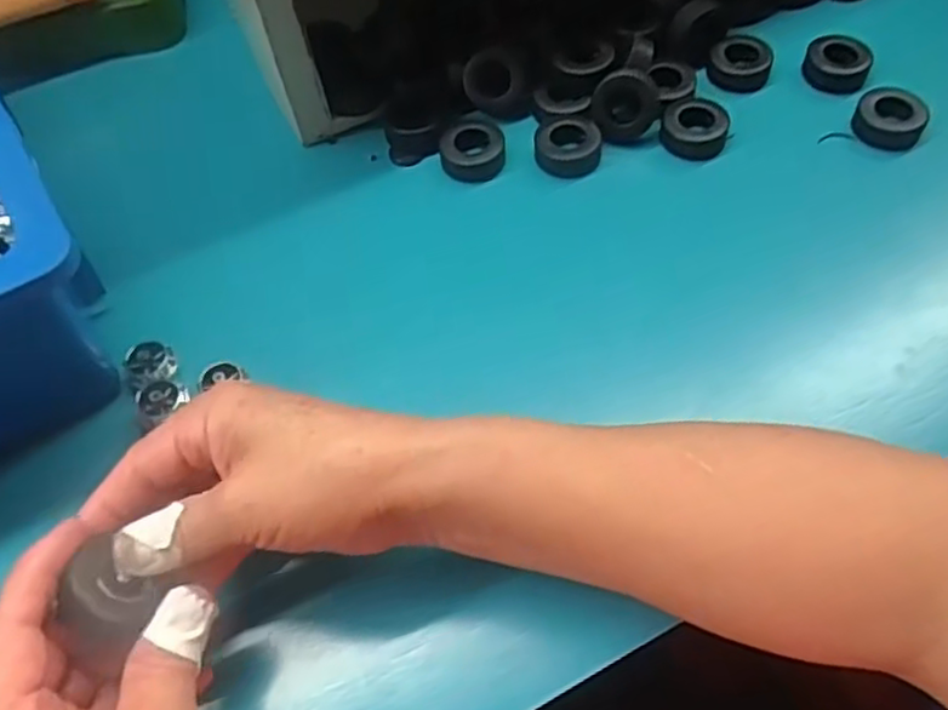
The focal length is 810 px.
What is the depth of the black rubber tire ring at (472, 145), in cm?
47.7
